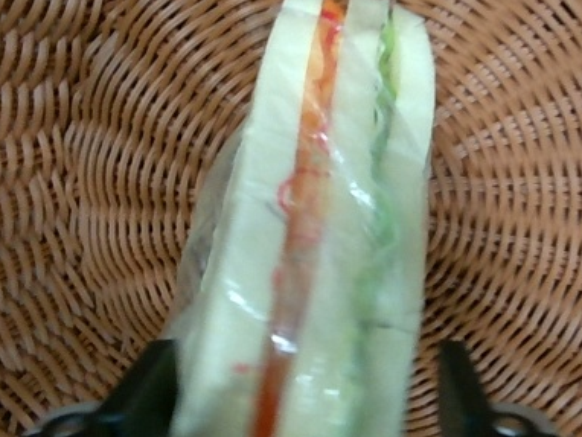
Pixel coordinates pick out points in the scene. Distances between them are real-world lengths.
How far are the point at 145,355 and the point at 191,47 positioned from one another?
11.4 centimetres

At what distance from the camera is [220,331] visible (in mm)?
117

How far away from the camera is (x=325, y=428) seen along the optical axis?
0.363 ft

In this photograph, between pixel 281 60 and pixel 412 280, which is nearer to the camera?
pixel 412 280

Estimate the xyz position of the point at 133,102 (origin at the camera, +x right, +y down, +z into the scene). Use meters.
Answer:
(-0.057, -0.043, 0.221)

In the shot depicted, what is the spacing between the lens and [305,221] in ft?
0.429

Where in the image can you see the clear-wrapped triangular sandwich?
[322, 303]

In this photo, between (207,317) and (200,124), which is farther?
(200,124)

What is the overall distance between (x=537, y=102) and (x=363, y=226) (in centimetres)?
10.1

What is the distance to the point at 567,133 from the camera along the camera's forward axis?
0.193 m

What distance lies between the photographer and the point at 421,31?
0.564 ft

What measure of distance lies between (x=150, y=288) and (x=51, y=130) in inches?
2.74

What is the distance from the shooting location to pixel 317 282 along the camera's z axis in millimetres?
123

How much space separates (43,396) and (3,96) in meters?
0.106

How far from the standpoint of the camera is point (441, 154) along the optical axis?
0.670 feet

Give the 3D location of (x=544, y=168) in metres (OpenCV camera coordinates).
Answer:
(0.089, -0.018, 0.199)

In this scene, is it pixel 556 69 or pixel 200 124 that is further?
pixel 200 124

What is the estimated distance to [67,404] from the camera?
9.00 inches
